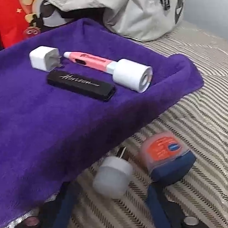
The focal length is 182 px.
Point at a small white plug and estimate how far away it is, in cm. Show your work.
Location: (112, 181)
Edges: (106, 197), (121, 157)
Span in the image = sqrt((121 - 106)^2 + (197 - 157)^2) = 43 px
Actual span ≈ 2.8 cm
Distance from the camera = focal length * actual span / span in the image = 182 * 2.8 / 43 = 11.9 cm
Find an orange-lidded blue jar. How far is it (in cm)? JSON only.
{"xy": [167, 156], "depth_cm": 12.1}
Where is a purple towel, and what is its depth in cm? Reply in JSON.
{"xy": [43, 142], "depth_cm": 14.6}
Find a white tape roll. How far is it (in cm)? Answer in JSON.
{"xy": [132, 74], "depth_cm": 16.4}
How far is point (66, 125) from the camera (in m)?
0.157
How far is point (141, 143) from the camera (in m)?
0.150
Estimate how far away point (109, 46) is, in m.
0.220
